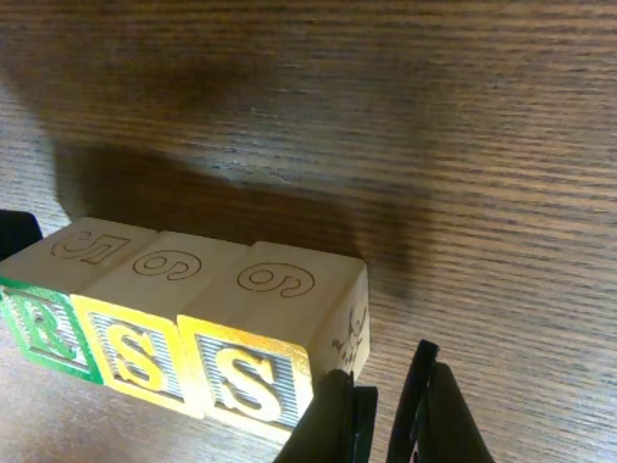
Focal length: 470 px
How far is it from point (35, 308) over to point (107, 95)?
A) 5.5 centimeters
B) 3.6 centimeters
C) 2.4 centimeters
A)
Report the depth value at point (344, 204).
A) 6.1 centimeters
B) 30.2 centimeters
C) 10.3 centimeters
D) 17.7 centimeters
C)
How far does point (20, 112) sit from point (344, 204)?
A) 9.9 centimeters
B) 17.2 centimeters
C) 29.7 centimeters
A)
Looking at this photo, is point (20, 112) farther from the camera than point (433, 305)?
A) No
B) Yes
B)
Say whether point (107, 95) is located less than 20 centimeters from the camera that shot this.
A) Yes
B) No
A)
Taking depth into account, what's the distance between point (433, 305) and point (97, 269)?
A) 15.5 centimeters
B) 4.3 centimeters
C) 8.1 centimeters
C)
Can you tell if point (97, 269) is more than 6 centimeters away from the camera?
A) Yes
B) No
A)
